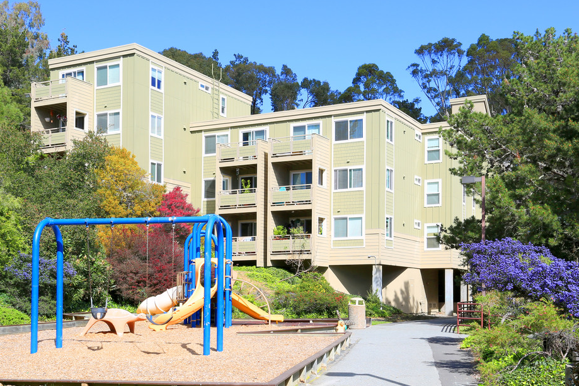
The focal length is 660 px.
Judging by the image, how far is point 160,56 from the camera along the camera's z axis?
138ft

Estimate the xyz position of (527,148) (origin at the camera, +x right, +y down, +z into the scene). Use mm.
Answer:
(9257, -1718, 25646)

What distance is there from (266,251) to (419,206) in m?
12.0

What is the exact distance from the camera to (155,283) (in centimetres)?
2924

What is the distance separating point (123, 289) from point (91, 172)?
8855mm

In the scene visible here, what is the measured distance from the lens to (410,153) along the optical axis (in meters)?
44.1

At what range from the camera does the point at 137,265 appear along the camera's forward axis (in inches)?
1149

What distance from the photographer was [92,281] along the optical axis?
28.9 m

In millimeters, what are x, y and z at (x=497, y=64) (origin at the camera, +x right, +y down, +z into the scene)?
(22441, -13873, 71036)

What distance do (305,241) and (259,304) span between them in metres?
6.50

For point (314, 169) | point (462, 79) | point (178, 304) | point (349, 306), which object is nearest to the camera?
point (178, 304)

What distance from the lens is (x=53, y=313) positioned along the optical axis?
2721 cm

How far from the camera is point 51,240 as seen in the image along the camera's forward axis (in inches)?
1103

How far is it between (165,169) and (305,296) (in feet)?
52.2

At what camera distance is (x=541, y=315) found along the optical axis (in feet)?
43.8

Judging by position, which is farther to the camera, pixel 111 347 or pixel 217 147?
pixel 217 147

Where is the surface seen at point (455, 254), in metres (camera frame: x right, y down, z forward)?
(11.12, 4.09, 44.19)

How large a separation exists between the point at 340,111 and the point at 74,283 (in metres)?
19.9

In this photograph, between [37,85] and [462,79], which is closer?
[37,85]

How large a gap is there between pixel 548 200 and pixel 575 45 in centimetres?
751

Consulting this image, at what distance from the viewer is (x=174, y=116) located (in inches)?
1701

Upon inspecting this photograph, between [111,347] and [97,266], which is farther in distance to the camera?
[97,266]

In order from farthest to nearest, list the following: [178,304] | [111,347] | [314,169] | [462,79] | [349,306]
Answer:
[462,79], [314,169], [349,306], [178,304], [111,347]
